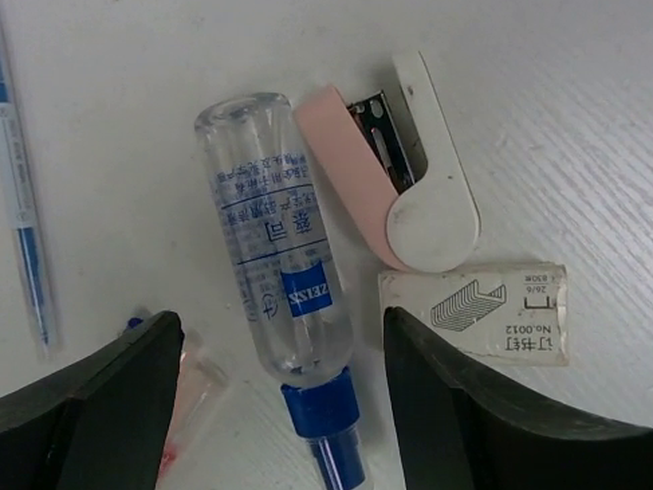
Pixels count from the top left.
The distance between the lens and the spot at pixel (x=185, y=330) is 193mm.
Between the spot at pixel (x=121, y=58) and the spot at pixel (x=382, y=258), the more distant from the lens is the spot at pixel (x=121, y=58).
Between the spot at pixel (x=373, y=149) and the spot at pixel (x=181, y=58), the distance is 81mm.
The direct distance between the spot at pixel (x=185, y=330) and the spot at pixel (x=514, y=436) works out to 151mm.
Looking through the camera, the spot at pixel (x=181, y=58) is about 186mm away.
